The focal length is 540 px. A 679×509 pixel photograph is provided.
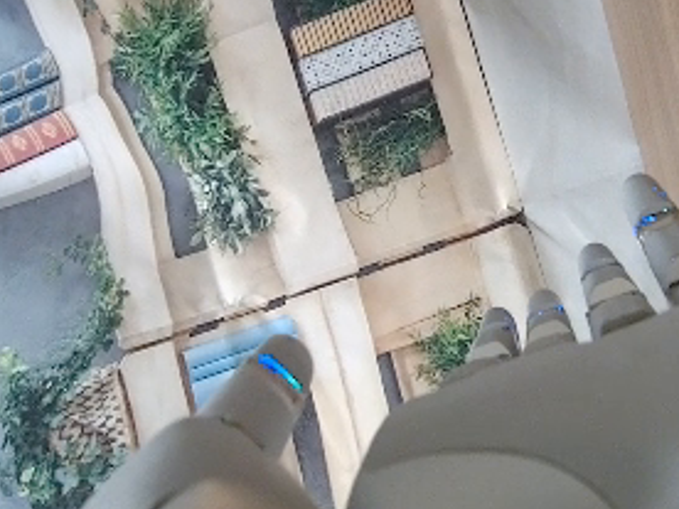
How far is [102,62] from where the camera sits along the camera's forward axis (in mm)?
640

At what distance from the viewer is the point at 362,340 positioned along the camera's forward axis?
574 millimetres

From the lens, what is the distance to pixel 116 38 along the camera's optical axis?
627 mm

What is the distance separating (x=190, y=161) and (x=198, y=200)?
0.129 ft

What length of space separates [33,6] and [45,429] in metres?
0.41

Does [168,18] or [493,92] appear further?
[168,18]

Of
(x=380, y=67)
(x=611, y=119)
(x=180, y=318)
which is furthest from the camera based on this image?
(x=180, y=318)

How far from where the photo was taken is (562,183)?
0.50 m

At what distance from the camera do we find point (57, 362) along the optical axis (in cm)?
65.6

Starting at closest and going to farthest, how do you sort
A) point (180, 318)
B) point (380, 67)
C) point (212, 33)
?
point (380, 67) → point (212, 33) → point (180, 318)

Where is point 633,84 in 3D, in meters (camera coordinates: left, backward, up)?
(-0.259, -0.431, 0.138)

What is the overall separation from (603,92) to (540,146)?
7.8 cm

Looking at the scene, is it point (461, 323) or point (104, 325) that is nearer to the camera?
point (461, 323)

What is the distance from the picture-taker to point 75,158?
67.8 cm

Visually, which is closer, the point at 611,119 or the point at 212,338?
the point at 611,119

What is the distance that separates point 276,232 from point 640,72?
0.38 meters

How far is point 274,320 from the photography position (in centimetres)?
61.8

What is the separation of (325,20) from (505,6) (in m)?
0.18

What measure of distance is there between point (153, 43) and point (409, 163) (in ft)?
0.95

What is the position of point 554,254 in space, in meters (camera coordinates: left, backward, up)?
(-0.211, -0.503, -0.001)

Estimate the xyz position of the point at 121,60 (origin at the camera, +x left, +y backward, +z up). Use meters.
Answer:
(0.217, -0.628, 0.189)

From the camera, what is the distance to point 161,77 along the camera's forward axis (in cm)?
60.9

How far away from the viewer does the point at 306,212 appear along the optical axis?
58.2cm
